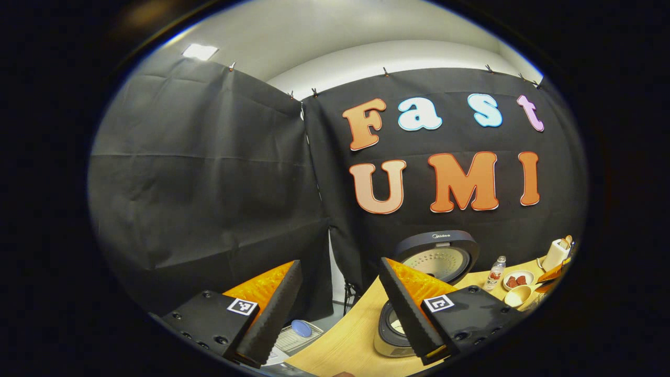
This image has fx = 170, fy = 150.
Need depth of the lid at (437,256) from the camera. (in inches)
Close to 12 in.
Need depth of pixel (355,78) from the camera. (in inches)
Close to 41 in.
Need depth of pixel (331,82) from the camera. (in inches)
Close to 45 in.
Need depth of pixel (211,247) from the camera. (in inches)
Close to 16 in.
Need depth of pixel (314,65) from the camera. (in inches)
Close to 51 in.
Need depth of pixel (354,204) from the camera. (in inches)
Close to 41 in.
